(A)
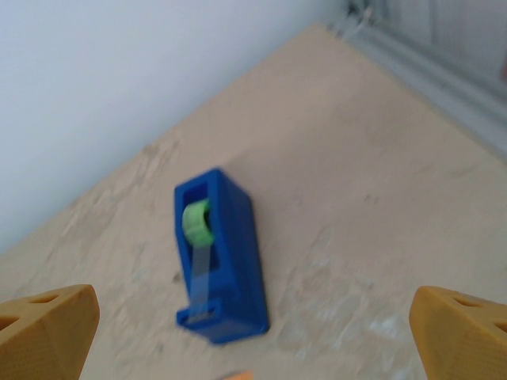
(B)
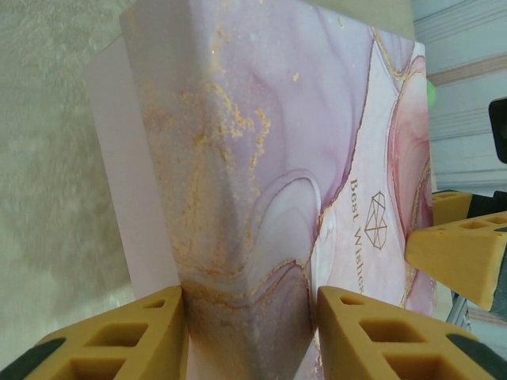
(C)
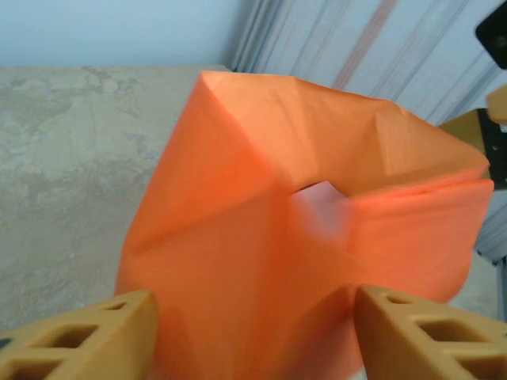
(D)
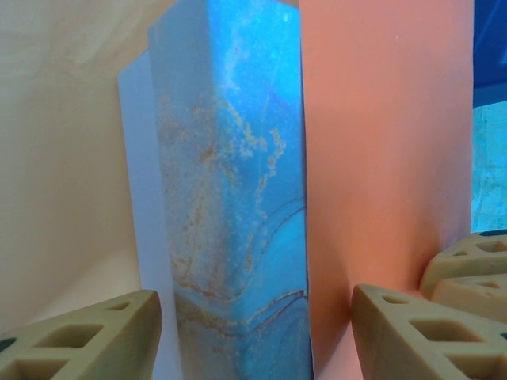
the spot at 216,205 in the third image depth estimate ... 9.5 centimetres
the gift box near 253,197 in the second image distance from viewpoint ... 6.7 centimetres
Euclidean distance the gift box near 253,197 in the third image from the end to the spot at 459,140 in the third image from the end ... 68.9 centimetres
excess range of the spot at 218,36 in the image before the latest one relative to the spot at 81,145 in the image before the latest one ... 41.1 centimetres
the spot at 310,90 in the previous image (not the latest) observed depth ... 14.1 centimetres
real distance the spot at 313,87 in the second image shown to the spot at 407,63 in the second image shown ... 7.6 centimetres
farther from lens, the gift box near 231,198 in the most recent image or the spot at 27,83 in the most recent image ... the spot at 27,83 in the most recent image
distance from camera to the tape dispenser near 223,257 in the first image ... 26.9 centimetres
